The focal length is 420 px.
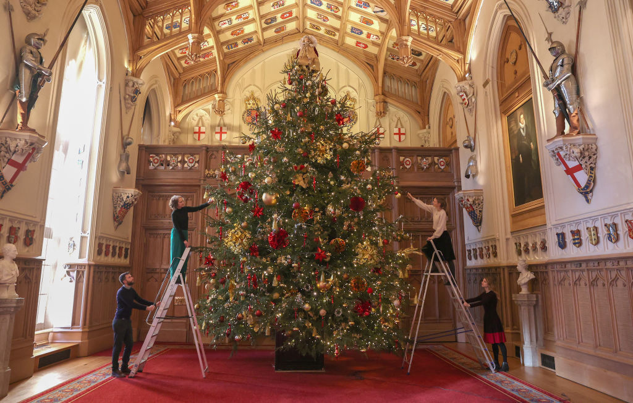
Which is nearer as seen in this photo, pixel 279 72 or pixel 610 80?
pixel 610 80

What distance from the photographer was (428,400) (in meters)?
4.53

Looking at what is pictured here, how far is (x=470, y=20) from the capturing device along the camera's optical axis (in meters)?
8.88

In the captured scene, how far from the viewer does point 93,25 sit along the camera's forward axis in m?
7.62

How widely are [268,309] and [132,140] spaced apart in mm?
5249

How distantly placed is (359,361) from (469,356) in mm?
1951

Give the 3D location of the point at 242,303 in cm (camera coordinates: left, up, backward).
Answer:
(98, -134, -548)

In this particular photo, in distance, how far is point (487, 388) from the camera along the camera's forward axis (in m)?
4.95

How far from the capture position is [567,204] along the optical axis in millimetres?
5629

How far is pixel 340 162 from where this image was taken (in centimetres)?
612

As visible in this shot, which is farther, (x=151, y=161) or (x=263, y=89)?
(x=263, y=89)

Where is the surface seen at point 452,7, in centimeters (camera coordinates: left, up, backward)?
(-307, 437, -940)

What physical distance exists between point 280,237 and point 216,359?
2821 millimetres

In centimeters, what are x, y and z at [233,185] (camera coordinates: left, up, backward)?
(122, 23, -619)

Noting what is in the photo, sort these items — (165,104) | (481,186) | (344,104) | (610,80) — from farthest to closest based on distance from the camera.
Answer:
(165,104)
(481,186)
(344,104)
(610,80)

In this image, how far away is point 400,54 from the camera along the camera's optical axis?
29.4 feet

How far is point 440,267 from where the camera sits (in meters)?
6.90

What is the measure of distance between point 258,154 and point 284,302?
2135 millimetres

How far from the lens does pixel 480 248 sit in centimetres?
846

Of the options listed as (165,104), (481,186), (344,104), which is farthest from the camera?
(165,104)

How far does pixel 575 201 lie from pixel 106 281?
784cm

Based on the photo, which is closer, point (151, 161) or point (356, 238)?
point (356, 238)

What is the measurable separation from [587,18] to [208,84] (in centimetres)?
1023
